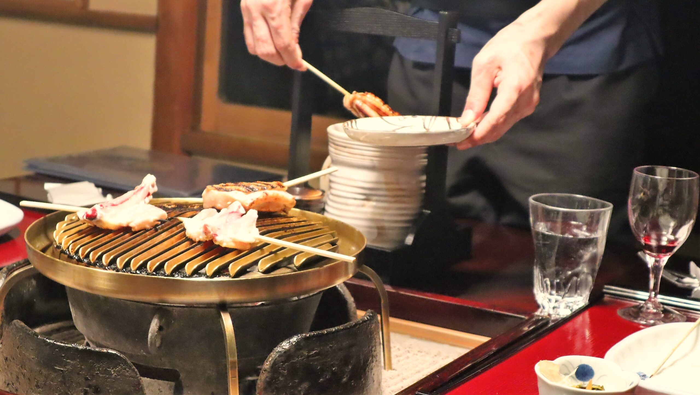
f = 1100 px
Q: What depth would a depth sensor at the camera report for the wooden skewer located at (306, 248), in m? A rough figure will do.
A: 1.0
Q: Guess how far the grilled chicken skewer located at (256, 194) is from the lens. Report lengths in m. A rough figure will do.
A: 1.1
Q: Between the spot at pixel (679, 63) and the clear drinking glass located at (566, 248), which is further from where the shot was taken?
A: spot at pixel (679, 63)
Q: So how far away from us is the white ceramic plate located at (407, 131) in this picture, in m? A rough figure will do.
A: 1.2
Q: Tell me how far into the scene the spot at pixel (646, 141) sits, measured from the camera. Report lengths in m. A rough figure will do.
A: 1.8
